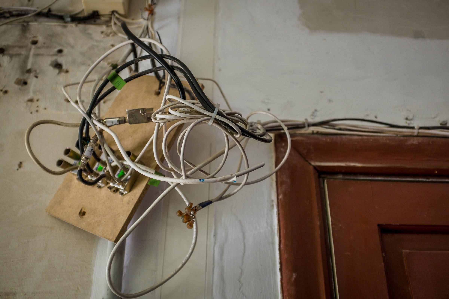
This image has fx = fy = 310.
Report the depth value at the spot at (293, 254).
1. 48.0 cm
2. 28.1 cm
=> 1
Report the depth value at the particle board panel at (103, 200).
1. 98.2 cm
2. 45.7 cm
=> 2
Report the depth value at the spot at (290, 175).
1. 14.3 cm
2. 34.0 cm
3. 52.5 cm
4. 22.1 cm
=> 3
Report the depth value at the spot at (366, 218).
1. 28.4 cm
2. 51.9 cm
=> 2
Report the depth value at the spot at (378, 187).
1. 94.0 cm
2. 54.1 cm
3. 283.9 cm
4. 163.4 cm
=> 2
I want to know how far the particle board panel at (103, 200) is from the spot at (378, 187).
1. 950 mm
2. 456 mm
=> 2
